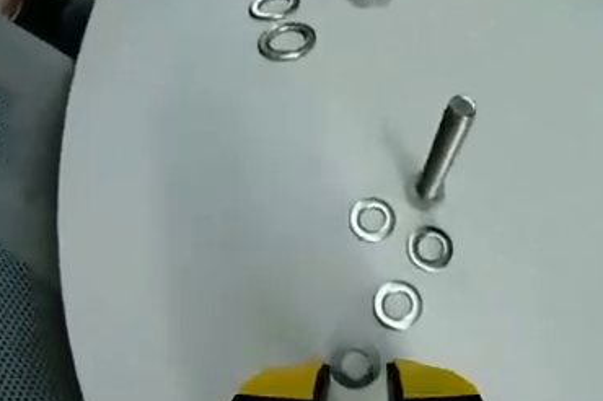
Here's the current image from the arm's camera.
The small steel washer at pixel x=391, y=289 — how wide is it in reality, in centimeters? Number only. 1.9
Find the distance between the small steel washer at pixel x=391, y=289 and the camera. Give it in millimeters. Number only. 134
